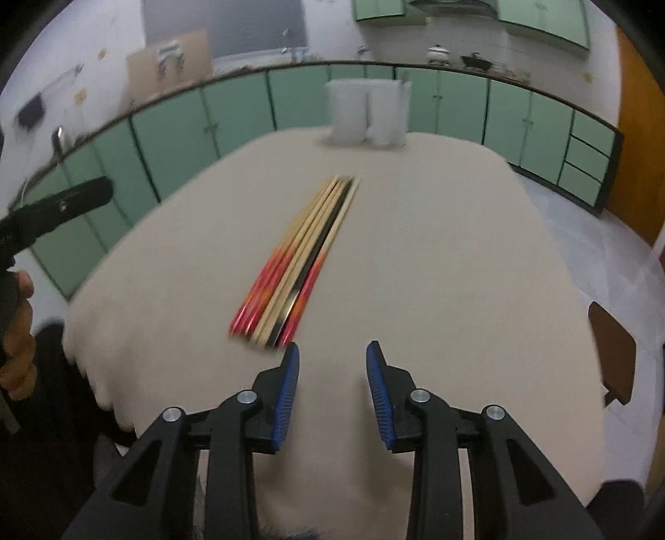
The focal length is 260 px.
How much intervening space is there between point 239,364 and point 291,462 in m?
0.071

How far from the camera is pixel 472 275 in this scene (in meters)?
0.187

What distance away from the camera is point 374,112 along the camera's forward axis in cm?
37.1

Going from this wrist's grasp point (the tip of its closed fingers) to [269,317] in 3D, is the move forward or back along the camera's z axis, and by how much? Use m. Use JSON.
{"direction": "forward", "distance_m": 0.041}

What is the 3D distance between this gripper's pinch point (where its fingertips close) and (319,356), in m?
0.026

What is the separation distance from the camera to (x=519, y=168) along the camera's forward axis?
5.033 ft

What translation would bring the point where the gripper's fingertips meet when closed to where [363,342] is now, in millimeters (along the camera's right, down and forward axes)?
(18, 1, 28)

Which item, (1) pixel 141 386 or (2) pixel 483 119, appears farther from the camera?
(2) pixel 483 119

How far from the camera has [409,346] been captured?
0.496 ft

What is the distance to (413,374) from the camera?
0.138 m

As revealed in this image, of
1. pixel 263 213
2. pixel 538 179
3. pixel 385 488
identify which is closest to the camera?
pixel 385 488

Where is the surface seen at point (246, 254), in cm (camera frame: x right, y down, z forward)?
(-8.0, -2.7, 22.7)

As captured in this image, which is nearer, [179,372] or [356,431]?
[356,431]

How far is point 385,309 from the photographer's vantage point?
0.567 ft

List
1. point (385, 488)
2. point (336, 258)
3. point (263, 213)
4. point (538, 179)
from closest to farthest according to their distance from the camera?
1. point (385, 488)
2. point (336, 258)
3. point (263, 213)
4. point (538, 179)

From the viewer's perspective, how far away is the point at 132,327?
17.6 centimetres

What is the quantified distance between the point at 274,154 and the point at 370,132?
0.609 feet

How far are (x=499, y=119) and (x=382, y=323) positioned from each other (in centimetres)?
224.9

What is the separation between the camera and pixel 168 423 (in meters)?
0.060

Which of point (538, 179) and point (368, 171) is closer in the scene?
point (368, 171)

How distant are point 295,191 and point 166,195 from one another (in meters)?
1.343

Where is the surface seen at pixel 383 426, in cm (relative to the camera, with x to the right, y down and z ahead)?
(1.7, 4.9, 7.6)

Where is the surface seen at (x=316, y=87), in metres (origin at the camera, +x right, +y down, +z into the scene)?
(-0.116, -1.389, 1.422)

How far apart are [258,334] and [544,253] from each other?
27.9cm

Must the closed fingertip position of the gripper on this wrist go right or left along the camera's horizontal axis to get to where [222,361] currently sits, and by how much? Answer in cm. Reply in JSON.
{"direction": "left", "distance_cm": 7.4}

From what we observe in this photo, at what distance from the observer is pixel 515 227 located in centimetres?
22.9
